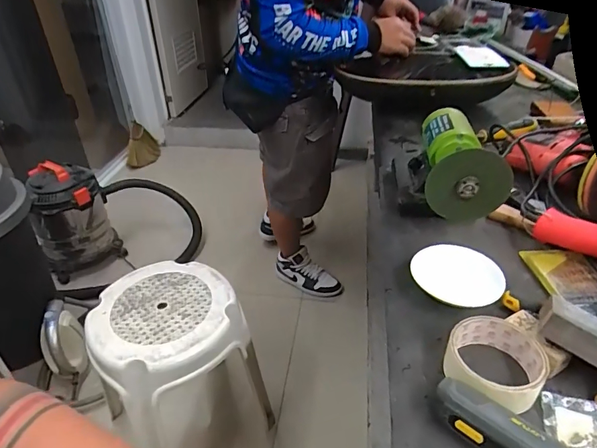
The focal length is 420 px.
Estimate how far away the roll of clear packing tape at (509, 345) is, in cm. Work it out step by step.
Endpoints: (450, 333), (545, 383)
Physical size ≈ 10.3 cm
Apparent size = sqrt((545 - 450)^2 + (383 - 333)^2) = 107 px
Depth = focal length * physical size / apparent size = 420 * 10.3 / 107 = 40.4 cm
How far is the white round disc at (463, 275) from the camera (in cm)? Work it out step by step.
Endpoints: (410, 261), (506, 289)
Physical size ≈ 11.8 cm
Apparent size = sqrt((506 - 410)^2 + (289 - 261)^2) = 100 px
Depth = focal length * physical size / apparent size = 420 * 11.8 / 100 = 49.6 cm
